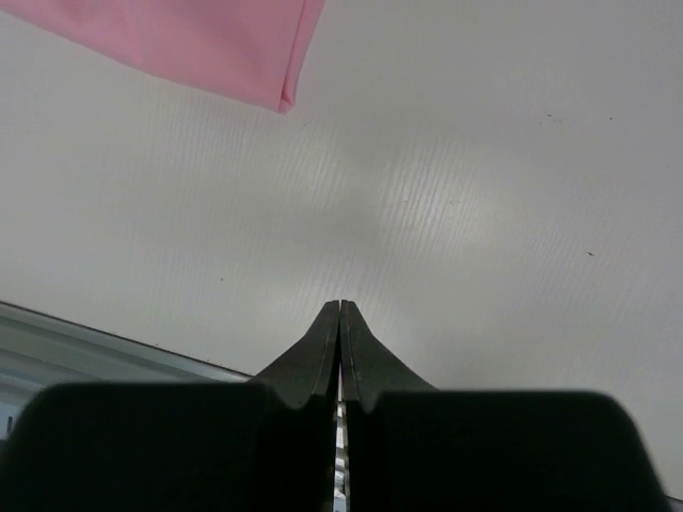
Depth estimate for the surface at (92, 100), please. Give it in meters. 0.316 m.
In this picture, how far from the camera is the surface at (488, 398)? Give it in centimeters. 3.2 cm.
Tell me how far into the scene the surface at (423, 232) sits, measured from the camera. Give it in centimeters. 33.2 cm.
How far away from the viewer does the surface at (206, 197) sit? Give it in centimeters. 33.0 cm.
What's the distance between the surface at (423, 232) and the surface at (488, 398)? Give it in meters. 0.306 m.
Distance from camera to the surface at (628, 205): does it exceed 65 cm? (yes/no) No.
